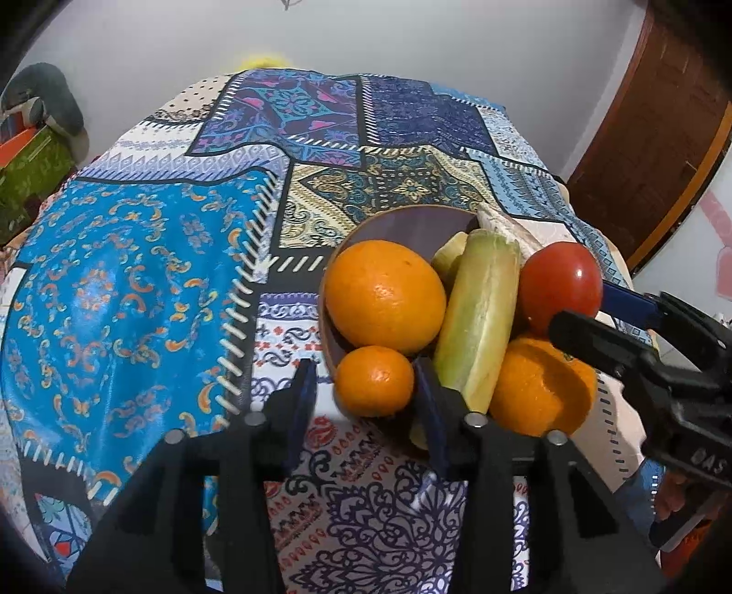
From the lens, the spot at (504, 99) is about 111.1 cm away.
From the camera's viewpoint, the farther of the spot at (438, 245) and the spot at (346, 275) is the spot at (438, 245).
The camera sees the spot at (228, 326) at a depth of 13.9 cm.
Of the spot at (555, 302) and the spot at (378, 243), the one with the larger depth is the spot at (378, 243).
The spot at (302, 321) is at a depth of 15.5 cm.
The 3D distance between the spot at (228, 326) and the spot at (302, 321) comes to 4.2 cm.
